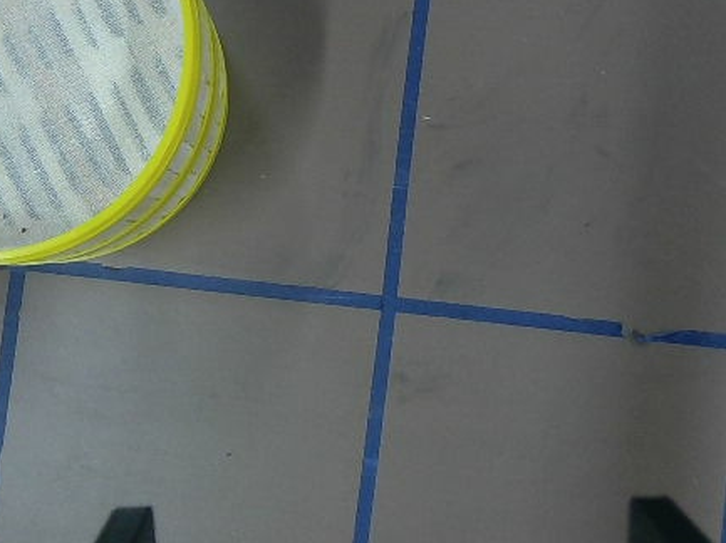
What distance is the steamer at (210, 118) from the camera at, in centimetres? about 45.0 centimetres
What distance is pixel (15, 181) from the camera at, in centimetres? about 41.3 centimetres
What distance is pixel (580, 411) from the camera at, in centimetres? about 51.6 centimetres
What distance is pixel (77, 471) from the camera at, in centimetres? about 50.5 centimetres
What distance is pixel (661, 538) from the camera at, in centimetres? about 13.5 centimetres
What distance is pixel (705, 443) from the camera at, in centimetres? about 51.9 centimetres
